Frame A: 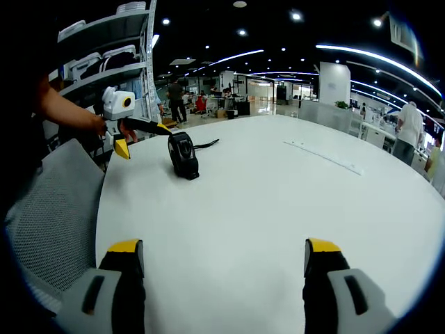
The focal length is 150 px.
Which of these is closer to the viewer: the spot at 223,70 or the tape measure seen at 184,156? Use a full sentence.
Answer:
Checking the spot at 223,70 against the tape measure seen at 184,156, the one with less depth is the tape measure seen at 184,156.
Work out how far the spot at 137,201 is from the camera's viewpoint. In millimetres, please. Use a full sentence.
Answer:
The distance between the camera and the spot at 137,201 comes out to 243 mm.
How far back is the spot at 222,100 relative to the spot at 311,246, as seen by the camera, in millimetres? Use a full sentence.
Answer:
The extra depth of the spot at 222,100 over the spot at 311,246 is 4414 mm.
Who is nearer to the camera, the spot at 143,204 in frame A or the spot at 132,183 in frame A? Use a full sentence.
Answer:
Of the spot at 143,204 in frame A and the spot at 132,183 in frame A, the shallower in depth is the spot at 143,204 in frame A.
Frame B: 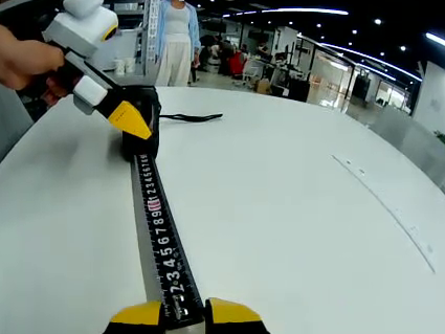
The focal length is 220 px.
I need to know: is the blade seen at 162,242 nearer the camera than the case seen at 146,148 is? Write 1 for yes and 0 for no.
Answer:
1
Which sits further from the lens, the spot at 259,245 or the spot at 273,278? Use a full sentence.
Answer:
Looking at the spot at 273,278 and the spot at 259,245, the one further back is the spot at 259,245.
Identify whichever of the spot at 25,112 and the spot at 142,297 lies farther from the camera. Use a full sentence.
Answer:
Comparing how far the spot at 25,112 and the spot at 142,297 are from the camera, the farther is the spot at 25,112.
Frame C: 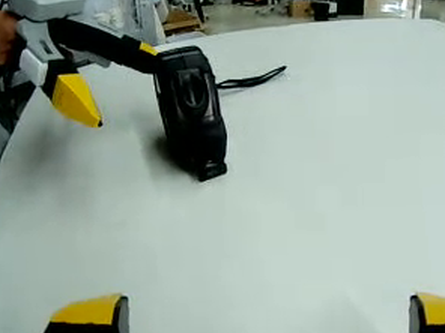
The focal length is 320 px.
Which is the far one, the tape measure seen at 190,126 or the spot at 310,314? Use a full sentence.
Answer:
Measured from the camera, the farther of the tape measure seen at 190,126 and the spot at 310,314 is the tape measure seen at 190,126.
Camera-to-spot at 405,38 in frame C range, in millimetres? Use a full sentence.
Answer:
The depth at the spot at 405,38 in frame C is 591 mm.
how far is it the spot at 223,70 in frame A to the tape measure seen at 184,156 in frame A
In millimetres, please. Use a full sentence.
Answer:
The straight-line distance between the spot at 223,70 in frame A and the tape measure seen at 184,156 in frame A is 6252 mm.
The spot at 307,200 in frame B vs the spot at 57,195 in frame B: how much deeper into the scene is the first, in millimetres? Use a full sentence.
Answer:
The depth of the spot at 307,200 in frame B exceeds that of the spot at 57,195 in frame B by 78 mm.
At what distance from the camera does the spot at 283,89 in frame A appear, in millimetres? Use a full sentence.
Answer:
The spot at 283,89 in frame A is at a depth of 4722 mm.
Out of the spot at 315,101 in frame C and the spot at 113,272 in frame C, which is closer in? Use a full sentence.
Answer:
Looking at the spot at 315,101 in frame C and the spot at 113,272 in frame C, what sits nearer the lens is the spot at 113,272 in frame C.
